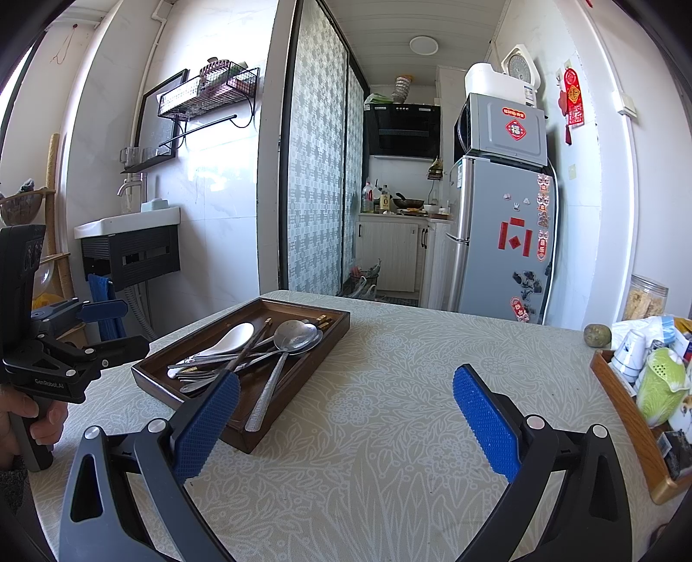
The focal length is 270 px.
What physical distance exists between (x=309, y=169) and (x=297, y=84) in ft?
1.47

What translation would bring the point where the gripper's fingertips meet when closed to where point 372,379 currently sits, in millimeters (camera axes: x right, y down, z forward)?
(30, 67, 170)

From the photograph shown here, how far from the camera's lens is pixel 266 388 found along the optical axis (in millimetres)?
228

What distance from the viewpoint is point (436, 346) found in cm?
37.7

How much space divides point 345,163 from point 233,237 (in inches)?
51.12

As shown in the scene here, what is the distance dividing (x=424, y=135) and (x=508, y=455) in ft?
8.95

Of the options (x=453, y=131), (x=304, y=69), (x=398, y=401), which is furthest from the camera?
(x=453, y=131)

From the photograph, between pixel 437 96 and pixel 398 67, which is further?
pixel 437 96

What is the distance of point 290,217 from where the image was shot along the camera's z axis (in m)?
1.11

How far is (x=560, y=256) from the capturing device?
0.77 meters

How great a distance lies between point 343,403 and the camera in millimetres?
258

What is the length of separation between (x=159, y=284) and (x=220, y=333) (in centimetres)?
92.7

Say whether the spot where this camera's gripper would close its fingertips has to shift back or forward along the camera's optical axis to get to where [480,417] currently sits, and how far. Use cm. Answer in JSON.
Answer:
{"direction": "back", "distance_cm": 5.0}

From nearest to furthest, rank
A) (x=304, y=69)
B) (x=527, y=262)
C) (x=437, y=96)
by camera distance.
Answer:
1. (x=527, y=262)
2. (x=304, y=69)
3. (x=437, y=96)

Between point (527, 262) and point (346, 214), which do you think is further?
point (346, 214)

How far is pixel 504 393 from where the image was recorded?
0.850 ft

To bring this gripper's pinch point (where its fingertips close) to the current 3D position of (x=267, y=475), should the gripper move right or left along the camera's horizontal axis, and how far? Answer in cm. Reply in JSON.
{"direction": "left", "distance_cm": 6.2}

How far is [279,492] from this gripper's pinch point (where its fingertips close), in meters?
0.12

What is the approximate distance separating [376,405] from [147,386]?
254mm

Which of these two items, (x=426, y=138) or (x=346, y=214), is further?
(x=426, y=138)

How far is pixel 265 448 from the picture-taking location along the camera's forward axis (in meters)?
0.19

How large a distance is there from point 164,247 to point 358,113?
81.63 inches

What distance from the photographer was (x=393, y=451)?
195 millimetres

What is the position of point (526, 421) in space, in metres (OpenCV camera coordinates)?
(0.056, 0.040, 0.061)

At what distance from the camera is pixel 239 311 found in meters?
0.42

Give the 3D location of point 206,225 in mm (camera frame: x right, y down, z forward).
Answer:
(-503, -239, 850)

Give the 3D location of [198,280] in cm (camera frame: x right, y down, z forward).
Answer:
(-57.7, -4.3, 93.1)
